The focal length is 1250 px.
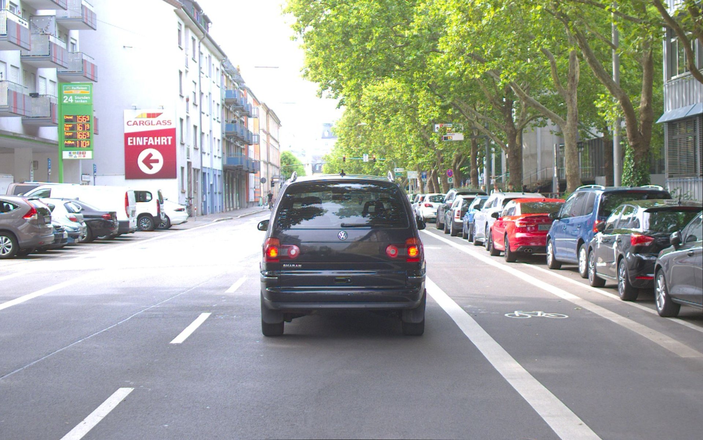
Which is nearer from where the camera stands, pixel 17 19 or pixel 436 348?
pixel 436 348

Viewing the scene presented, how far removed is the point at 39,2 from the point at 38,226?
29.4 m

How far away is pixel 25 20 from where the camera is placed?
50.6 meters

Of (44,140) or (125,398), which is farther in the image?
(44,140)

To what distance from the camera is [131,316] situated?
619 inches

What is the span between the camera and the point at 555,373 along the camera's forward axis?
11043 millimetres

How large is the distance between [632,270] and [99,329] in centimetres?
783

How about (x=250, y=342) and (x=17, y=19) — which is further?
(x=17, y=19)

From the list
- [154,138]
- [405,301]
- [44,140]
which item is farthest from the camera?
[154,138]

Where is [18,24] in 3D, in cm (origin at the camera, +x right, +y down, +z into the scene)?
(-1326, -761, 5023)

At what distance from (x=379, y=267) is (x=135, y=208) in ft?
105

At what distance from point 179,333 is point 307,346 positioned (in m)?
1.81

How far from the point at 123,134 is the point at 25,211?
137ft

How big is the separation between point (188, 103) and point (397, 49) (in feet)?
67.7

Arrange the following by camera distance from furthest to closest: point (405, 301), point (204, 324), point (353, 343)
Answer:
point (204, 324) > point (353, 343) > point (405, 301)

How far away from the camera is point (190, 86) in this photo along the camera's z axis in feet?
242

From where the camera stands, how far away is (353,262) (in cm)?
1233

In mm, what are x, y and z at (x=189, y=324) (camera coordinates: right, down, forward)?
(-1891, 1285, 14865)

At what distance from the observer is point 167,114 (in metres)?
73.3

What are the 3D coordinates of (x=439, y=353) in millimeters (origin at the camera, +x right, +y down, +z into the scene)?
(887, 1339, 12262)

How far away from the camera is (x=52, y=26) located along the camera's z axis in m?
59.2

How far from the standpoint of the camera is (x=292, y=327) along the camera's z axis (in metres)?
13.0

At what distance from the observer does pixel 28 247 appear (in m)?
32.0
